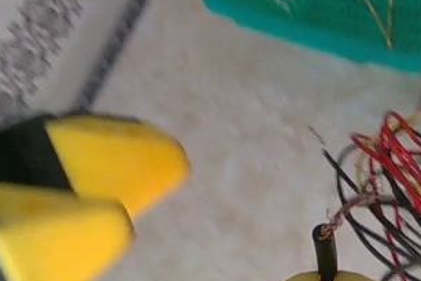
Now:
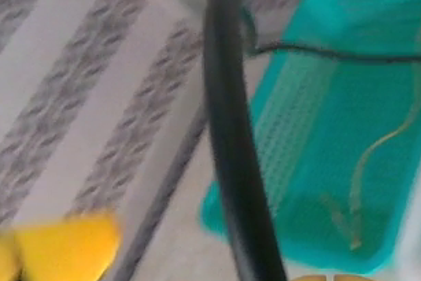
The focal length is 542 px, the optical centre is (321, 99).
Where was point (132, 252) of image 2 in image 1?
[114, 38]
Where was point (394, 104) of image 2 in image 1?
out of view
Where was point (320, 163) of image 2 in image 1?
out of view
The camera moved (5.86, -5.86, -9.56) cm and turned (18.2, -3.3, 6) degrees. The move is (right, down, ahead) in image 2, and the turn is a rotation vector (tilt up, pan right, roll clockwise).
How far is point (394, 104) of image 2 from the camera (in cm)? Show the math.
Same point in image 1: out of view, so can't triangulate
Depth by eye: about 67.9 cm
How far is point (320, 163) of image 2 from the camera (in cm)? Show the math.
Same point in image 1: out of view, so can't triangulate
Depth by eye: about 69.4 cm
